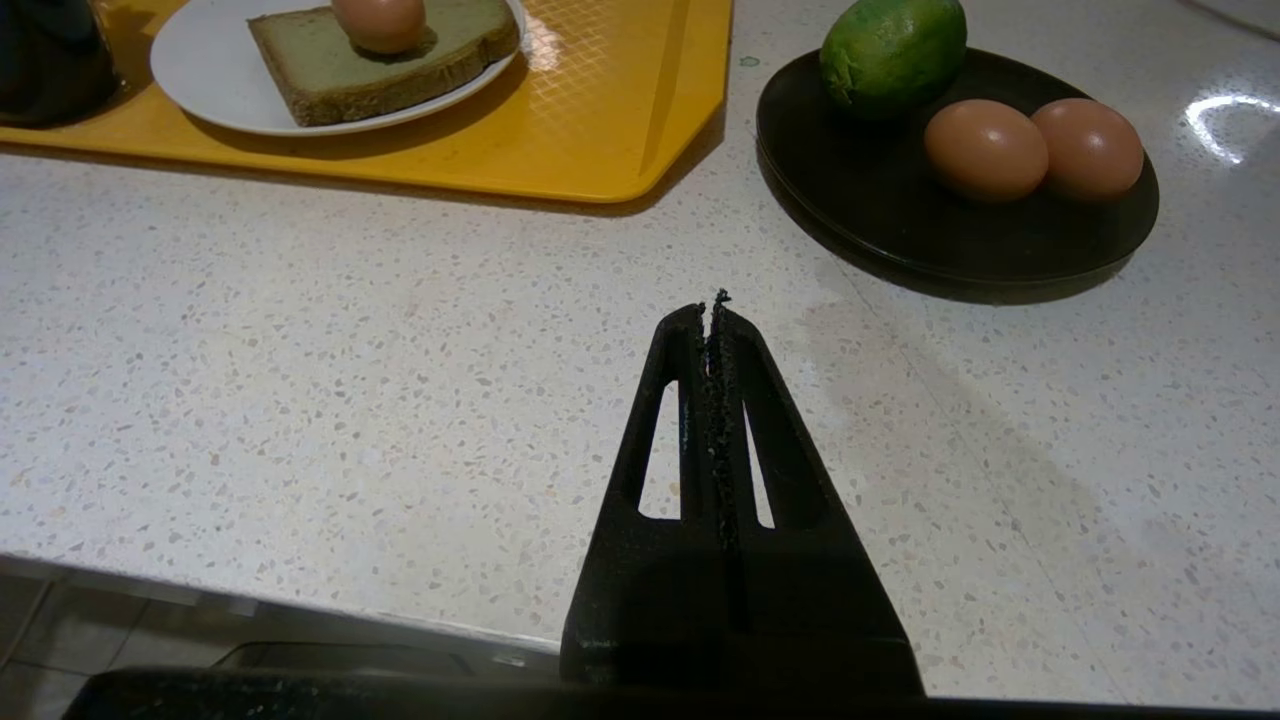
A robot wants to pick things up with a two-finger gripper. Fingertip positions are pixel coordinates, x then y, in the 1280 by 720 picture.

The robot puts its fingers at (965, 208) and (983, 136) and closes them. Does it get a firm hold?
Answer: Yes

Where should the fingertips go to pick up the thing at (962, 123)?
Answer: [[896, 142], [1061, 192]]

